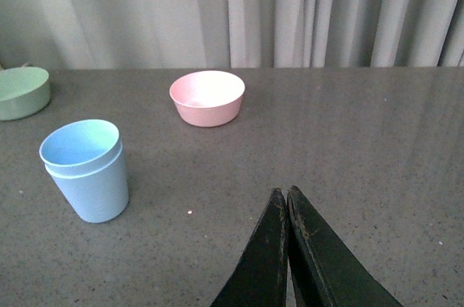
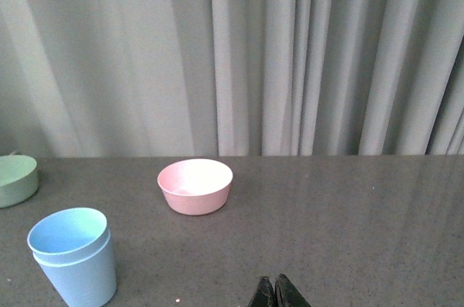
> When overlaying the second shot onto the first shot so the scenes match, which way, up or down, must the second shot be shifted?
up
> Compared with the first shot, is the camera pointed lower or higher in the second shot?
higher
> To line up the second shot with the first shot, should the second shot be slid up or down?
up
